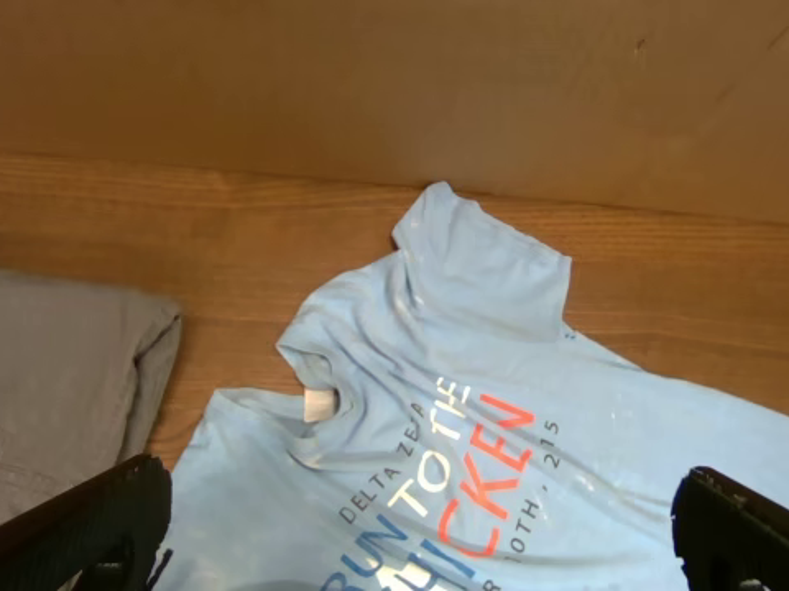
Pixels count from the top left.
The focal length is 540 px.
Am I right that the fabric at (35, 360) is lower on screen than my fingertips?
No.

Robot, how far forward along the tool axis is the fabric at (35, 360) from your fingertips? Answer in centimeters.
The fabric at (35, 360) lies ahead of the gripper tips, along the gripper axis, by 25.4 cm.

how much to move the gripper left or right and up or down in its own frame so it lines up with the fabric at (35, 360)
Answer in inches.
In the tool frame, pointing the fingers straight at the fabric at (35, 360) calls for a shift of 11.2 in left and 5.5 in down.

